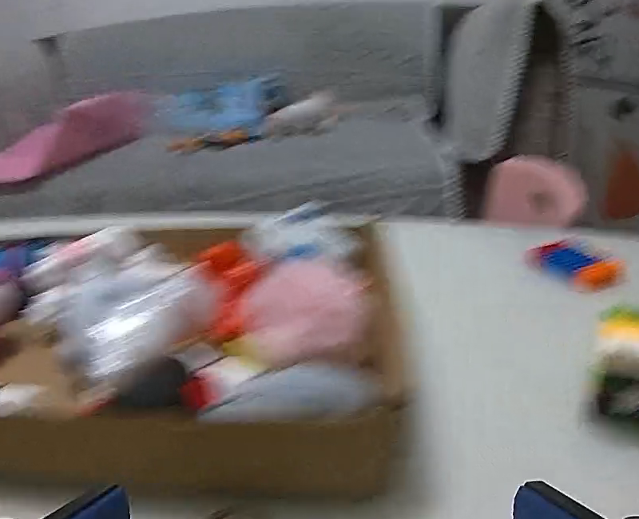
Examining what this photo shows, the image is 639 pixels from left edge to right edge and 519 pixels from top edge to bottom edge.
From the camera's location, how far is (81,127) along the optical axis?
1.287 meters

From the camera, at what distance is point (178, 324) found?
282 millimetres

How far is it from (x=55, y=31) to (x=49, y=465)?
1998 millimetres

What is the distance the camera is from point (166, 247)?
1.359 feet

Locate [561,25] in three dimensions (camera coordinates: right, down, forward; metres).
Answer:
(0.447, -0.455, 1.003)

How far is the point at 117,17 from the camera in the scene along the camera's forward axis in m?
1.784

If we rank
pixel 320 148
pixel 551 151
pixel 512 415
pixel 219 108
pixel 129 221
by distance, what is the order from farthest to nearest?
1. pixel 219 108
2. pixel 320 148
3. pixel 551 151
4. pixel 129 221
5. pixel 512 415

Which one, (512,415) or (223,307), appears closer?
(512,415)

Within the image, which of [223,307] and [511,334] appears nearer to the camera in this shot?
[223,307]

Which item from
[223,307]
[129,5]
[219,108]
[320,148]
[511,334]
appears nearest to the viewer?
[223,307]

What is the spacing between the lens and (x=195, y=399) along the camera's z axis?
0.251m

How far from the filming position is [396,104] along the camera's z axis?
1.589 metres

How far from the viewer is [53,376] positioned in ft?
1.007

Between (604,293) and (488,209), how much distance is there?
1.830ft

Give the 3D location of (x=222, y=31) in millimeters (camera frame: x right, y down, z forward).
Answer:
(-282, -682, 1665)

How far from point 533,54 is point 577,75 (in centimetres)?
26.0

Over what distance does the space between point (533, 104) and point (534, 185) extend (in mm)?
330

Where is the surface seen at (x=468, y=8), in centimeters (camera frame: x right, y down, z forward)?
(42.1, -73.8, 158.4)

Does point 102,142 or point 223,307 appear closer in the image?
point 223,307

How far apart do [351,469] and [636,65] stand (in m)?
1.339

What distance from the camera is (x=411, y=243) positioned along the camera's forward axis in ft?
1.668

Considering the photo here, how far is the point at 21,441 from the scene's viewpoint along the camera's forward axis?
20.9cm
